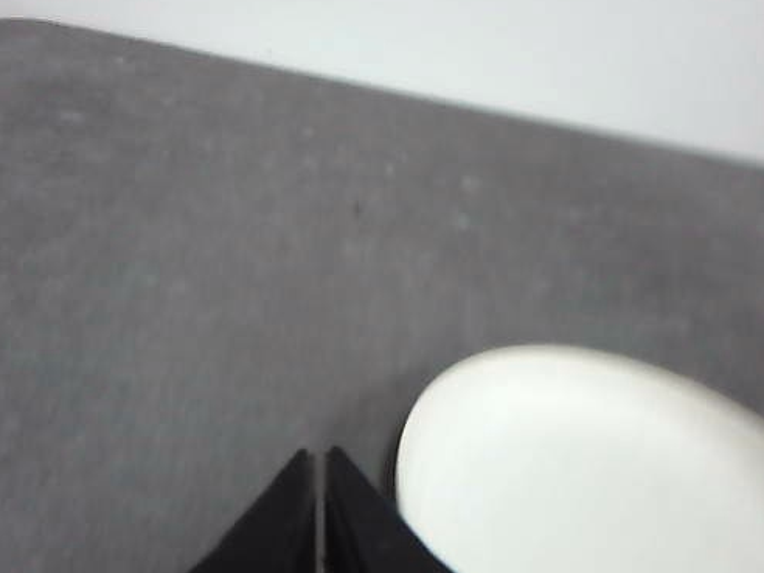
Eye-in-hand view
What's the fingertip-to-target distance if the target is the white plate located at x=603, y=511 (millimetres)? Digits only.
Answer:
221
